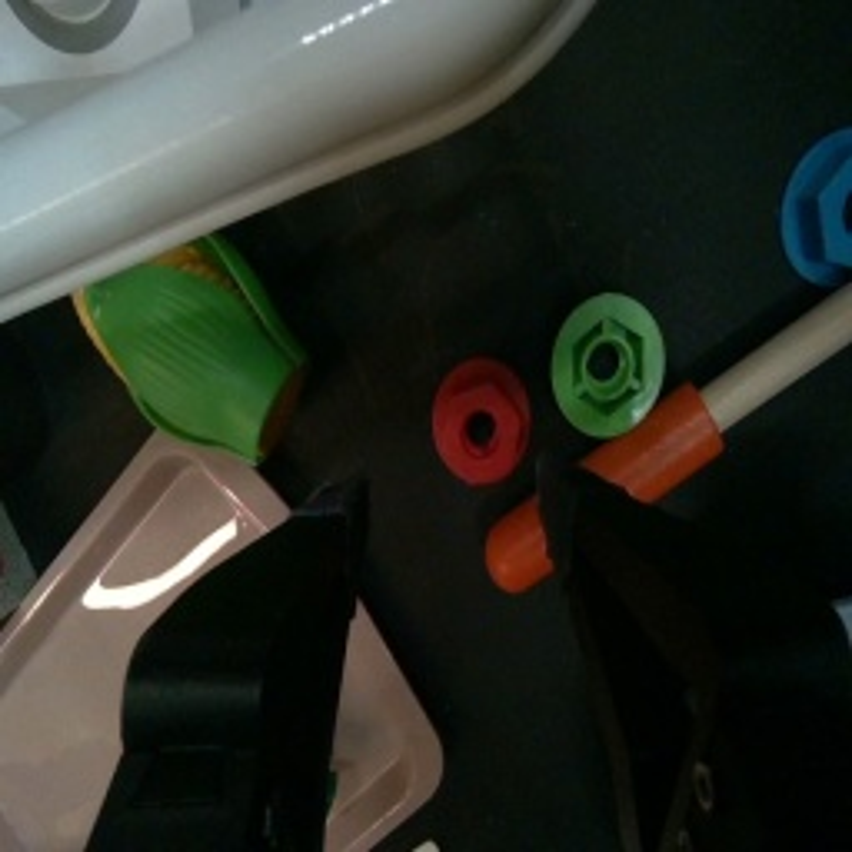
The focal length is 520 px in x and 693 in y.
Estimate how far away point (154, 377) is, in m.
0.15
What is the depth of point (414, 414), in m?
0.19
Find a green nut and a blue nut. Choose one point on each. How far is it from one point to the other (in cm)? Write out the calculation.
Green nut: at (610, 351), depth ≈ 17.0 cm
Blue nut: at (823, 211), depth ≈ 15.2 cm
Difference in the image plane ≈ 6.4 cm
Depth difference = 17.0 − 15.2 = 1.8 cm
Straight-line distance = √(difference in the image plane² + depth difference²) = √(6.4² + 1.8²) = 6.6 cm
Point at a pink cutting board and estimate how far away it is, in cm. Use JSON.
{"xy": [84, 693], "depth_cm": 23.1}
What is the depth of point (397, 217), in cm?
17.6
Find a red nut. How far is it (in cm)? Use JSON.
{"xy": [480, 424], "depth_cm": 18.4}
